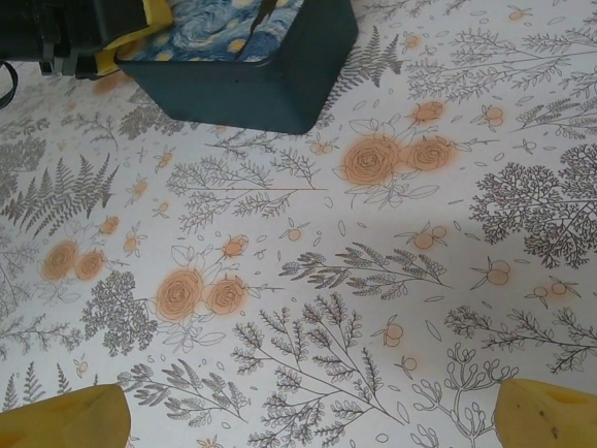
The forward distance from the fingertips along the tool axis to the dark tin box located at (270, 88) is 9 inches.
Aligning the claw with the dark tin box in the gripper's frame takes 1 inch to the left and 2 inches up.
